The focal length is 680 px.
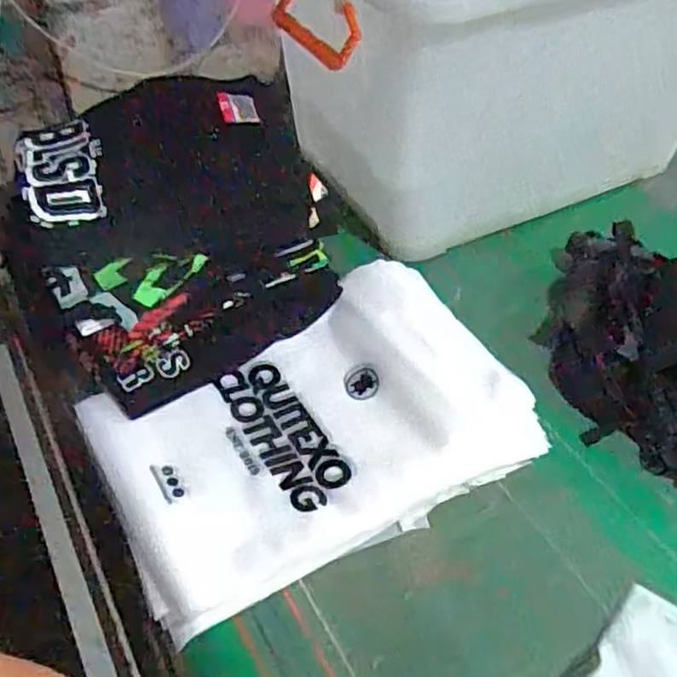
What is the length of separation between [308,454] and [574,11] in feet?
1.802

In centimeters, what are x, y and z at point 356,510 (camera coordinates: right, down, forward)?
(1.7, 15.6, 61.5)

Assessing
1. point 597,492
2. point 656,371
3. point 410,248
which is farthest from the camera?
point 410,248

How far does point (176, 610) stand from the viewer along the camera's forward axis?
1.873 ft

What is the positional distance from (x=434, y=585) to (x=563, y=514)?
144 mm

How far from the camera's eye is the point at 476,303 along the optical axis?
32.43 inches

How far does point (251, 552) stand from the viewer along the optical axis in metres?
0.589

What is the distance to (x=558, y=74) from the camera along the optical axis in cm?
82.2

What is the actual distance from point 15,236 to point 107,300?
10.1cm

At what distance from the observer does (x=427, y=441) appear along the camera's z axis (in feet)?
2.122

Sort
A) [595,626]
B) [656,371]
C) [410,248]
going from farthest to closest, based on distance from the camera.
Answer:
1. [410,248]
2. [656,371]
3. [595,626]

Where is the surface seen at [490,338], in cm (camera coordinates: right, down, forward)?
(17.7, 0.0, 78.9)

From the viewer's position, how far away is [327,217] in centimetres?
79.0

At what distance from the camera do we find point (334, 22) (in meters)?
0.759

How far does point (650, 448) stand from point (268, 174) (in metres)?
0.500

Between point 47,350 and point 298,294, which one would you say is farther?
point 298,294

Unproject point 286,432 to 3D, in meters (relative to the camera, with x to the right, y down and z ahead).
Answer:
(-0.052, 0.095, 0.684)

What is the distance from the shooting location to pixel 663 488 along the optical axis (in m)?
0.661

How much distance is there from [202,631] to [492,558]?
267 millimetres

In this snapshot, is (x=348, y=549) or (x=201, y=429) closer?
(x=348, y=549)

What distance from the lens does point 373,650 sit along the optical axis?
56.4 cm

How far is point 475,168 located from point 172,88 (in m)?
0.441
